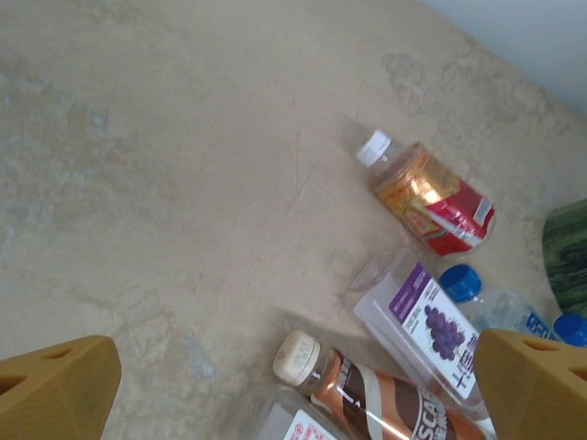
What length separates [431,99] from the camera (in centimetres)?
42.1

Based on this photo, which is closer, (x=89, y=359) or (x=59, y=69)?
(x=89, y=359)

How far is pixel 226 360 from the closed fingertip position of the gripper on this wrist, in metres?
0.16

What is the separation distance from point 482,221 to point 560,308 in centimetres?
22.0

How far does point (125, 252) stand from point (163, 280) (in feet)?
0.10

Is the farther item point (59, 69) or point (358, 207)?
point (358, 207)

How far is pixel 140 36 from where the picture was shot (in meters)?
0.27

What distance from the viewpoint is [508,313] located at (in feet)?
0.97

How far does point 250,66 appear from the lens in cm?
31.3

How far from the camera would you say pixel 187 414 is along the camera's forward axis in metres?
0.21

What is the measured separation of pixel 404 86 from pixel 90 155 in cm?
33.2

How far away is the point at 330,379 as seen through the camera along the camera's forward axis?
220 mm

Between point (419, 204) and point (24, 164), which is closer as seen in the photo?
point (24, 164)

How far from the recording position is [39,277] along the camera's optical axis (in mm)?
200

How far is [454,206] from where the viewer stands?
0.29 m

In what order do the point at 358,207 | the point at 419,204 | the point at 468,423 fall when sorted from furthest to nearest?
the point at 358,207 → the point at 419,204 → the point at 468,423

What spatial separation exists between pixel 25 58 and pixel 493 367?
300 mm

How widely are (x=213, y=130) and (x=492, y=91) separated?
1.382ft

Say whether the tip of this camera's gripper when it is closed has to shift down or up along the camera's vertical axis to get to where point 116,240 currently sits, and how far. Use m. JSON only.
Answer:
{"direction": "up", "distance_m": 0.020}

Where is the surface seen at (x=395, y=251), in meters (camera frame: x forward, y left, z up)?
(0.277, -0.082, -0.026)

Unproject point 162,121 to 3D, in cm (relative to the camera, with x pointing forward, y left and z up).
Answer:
(26.1, 9.3, 7.1)

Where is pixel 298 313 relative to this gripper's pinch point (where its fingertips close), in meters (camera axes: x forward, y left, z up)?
(0.172, -0.006, -0.037)

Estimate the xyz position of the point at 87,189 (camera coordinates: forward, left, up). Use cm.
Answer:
(22.5, 12.8, 1.8)

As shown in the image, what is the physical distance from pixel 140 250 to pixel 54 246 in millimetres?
48

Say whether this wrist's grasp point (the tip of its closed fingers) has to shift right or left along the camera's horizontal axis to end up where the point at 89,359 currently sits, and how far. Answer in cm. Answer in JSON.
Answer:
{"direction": "left", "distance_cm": 4.8}

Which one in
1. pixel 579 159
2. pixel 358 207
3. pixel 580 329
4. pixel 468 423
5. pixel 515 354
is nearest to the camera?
pixel 515 354

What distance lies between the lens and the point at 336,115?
0.34m
